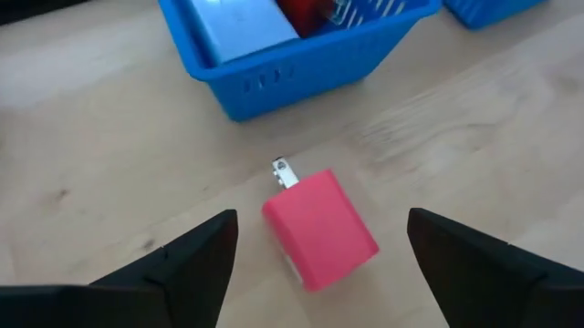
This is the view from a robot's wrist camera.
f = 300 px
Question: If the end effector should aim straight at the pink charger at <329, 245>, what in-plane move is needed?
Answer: right by 0.3 cm and down by 0.8 cm

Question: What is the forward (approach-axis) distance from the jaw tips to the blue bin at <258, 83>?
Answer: 3.8 cm

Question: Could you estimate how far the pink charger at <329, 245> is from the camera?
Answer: 10.7 cm

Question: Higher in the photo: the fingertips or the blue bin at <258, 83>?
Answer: the blue bin at <258, 83>

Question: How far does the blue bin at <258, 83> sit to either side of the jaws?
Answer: left by 2.6 cm

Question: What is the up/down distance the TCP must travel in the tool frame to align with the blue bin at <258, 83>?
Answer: up by 4.6 cm

